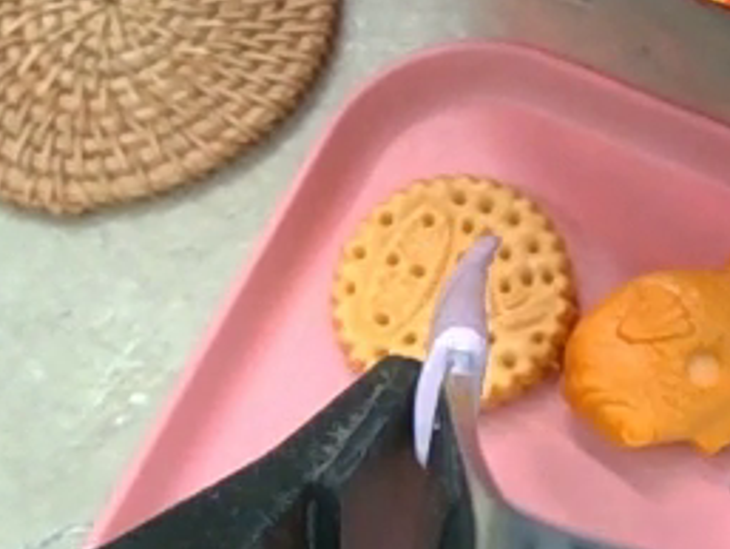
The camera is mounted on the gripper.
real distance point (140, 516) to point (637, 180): 117 mm
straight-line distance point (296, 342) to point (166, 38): 76 mm
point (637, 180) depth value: 252 mm
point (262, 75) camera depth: 274 mm
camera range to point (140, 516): 246 mm
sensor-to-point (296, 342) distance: 255 mm
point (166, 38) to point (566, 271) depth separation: 42 mm
